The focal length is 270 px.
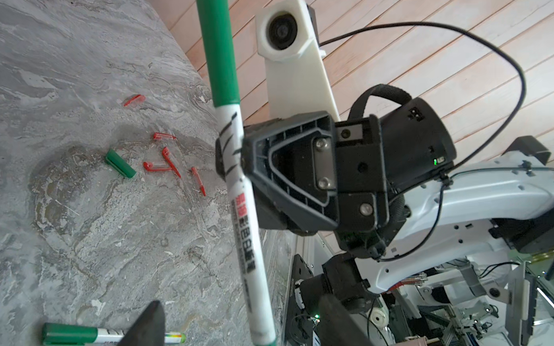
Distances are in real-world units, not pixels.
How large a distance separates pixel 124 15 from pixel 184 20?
0.638 ft

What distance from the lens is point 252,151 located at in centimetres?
11.6

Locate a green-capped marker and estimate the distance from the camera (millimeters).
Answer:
[242,201], 118 millimeters

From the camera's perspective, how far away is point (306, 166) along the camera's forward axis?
0.161 metres

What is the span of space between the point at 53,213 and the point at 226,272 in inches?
9.56

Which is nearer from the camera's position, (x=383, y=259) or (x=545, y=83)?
(x=383, y=259)

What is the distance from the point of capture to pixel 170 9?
2.053 feet

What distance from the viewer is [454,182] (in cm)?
33.2

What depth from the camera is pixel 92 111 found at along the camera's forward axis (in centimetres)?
31.4

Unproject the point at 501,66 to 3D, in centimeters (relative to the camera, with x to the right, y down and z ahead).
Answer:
(48.3, -22.0, 64.1)

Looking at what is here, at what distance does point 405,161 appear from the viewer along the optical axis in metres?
0.229

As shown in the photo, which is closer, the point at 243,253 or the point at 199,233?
the point at 243,253

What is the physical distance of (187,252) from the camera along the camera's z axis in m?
0.355

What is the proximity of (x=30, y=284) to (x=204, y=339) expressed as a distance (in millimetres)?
195

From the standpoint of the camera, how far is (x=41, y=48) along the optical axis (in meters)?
0.286

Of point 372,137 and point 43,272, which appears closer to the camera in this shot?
point 372,137

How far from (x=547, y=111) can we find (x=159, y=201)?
0.841 metres

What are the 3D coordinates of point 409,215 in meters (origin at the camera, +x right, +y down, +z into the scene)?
(0.134, 0.040, 0.301)

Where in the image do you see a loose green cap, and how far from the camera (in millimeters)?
(121, 164), 308 millimeters
